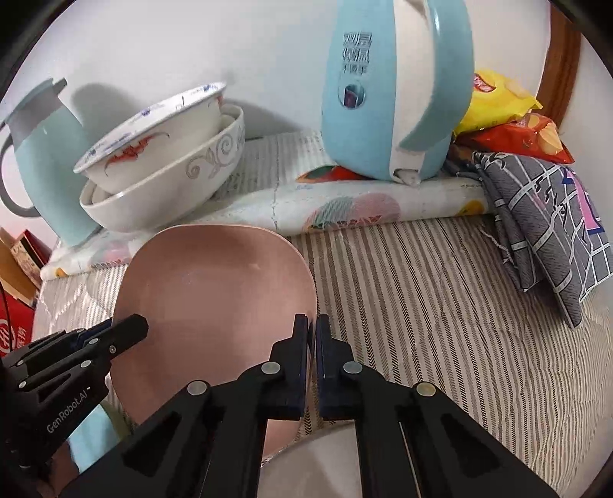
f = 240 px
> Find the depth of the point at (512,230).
Maybe 15.3 cm.
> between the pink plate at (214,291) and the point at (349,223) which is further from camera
The point at (349,223) is farther.
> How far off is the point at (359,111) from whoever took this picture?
Around 16.7 cm.
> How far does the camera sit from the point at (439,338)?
Roughly 14.6 cm from the viewpoint.
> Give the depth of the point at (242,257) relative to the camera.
Looks like 15.7 cm.
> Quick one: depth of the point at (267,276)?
Looks like 15.3 cm.
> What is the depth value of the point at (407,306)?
Depth: 16.0 cm.
